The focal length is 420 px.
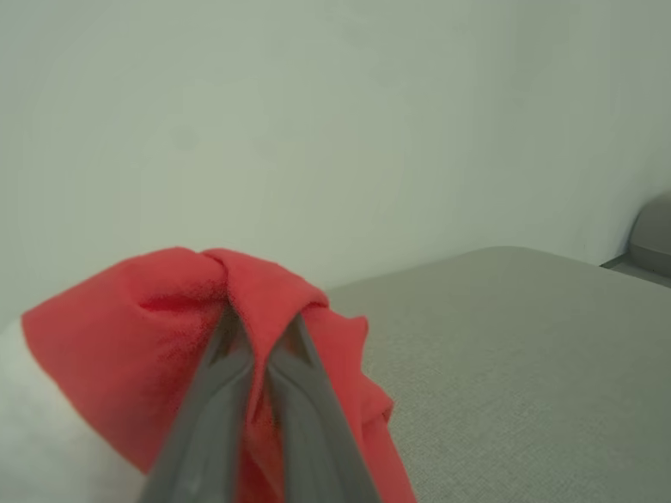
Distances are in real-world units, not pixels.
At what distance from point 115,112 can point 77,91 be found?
36 mm

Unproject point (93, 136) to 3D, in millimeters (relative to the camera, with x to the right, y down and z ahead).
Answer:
(-228, -110, 378)

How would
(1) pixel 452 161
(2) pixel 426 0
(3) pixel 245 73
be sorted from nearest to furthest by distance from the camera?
(3) pixel 245 73
(2) pixel 426 0
(1) pixel 452 161

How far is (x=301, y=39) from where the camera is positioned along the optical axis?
1.544 feet

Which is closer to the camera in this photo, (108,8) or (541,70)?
(108,8)

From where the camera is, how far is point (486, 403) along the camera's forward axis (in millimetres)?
341

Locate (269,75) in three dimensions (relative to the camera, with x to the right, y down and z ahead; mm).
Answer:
(-72, -189, 463)

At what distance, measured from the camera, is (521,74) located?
0.719 metres

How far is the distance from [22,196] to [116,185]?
85mm

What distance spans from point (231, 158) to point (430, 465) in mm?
360

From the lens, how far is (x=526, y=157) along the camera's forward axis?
0.812 m

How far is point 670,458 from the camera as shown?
304mm

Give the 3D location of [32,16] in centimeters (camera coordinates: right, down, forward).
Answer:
(-24.9, -19.6, 32.5)

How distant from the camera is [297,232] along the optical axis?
0.553m

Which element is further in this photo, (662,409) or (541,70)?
(541,70)

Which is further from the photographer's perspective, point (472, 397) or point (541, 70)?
point (541, 70)

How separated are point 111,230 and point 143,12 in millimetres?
207

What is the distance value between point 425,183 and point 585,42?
0.411 metres

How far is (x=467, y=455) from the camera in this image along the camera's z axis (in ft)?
0.942

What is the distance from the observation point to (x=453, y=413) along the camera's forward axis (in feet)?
1.070

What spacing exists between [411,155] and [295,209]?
0.639 feet

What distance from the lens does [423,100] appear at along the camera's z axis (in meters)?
0.605

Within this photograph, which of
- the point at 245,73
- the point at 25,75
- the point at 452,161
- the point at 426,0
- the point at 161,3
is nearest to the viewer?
the point at 25,75
